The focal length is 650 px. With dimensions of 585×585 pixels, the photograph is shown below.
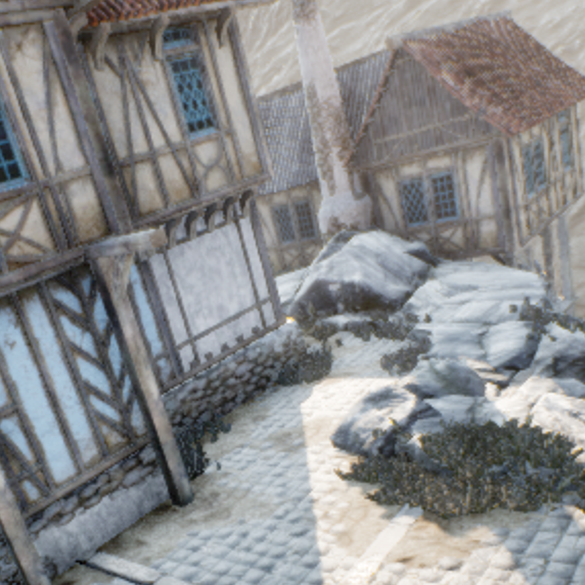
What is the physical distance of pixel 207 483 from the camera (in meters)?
10.1

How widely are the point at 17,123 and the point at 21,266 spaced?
1.76 metres

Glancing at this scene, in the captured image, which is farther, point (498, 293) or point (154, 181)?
point (498, 293)

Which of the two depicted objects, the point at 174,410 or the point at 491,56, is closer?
the point at 174,410

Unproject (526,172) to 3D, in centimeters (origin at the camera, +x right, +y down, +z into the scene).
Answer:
(618, -302, 2013)

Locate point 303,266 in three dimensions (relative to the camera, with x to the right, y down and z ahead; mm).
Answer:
(248, -743, 24140)

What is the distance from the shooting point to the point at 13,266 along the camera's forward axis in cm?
807

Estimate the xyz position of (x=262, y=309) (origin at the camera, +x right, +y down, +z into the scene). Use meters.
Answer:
(-0.69, 0.44, 14.02)

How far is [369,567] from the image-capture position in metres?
7.25

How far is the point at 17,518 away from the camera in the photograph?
745 centimetres

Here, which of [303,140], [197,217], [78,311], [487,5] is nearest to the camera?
[78,311]

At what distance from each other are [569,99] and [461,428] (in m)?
15.8

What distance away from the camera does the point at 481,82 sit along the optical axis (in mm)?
19889

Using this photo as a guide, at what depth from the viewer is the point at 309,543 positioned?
313 inches

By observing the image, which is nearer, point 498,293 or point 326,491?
point 326,491

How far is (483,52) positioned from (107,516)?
17787 millimetres

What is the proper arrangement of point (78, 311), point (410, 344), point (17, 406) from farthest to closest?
point (410, 344) > point (78, 311) > point (17, 406)

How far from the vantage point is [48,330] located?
8.57m

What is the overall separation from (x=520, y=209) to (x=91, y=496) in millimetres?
14885

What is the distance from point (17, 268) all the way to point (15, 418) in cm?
196

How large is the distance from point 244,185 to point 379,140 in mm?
8472

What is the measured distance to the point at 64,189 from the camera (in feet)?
28.5

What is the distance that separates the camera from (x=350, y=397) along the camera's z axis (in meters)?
12.2
